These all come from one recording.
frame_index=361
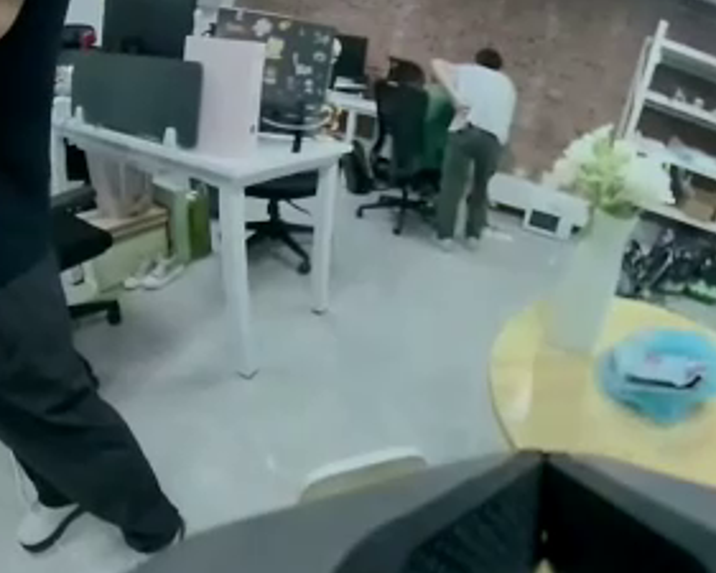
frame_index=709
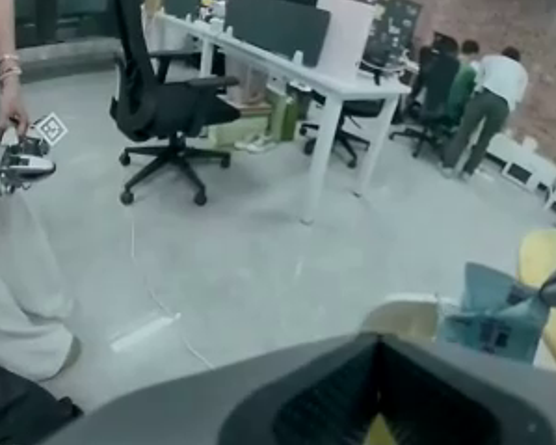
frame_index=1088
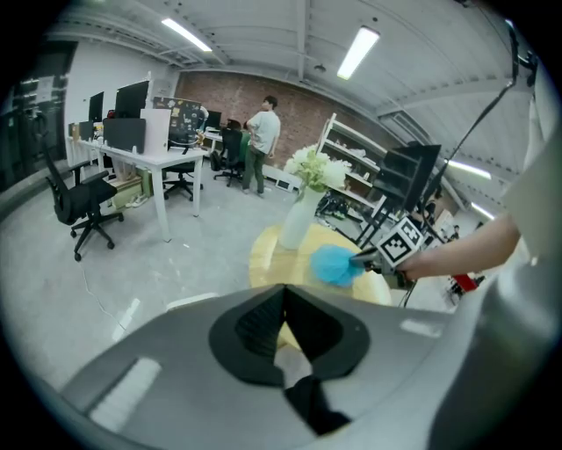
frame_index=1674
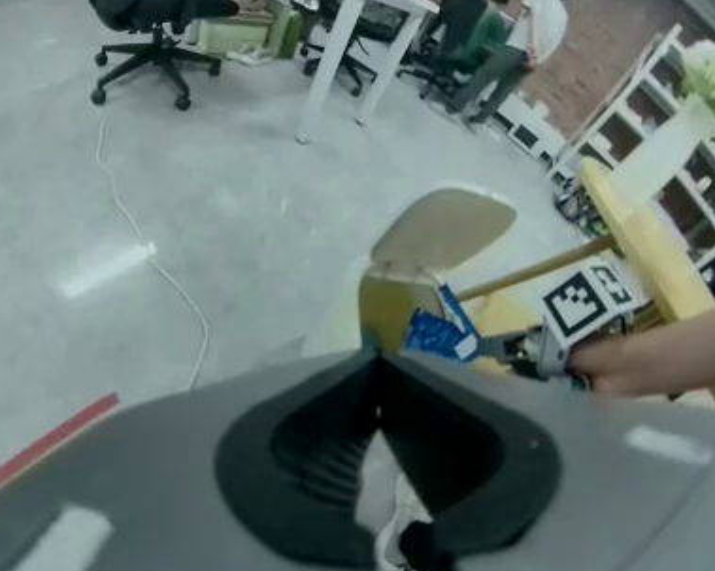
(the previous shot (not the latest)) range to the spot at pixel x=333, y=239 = 0.64m
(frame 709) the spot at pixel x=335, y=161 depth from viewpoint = 2.08m
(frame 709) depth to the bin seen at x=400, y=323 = 0.51m
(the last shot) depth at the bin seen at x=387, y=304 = 0.67m
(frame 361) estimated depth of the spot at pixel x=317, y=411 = 1.36m
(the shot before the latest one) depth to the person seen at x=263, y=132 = 1.80m
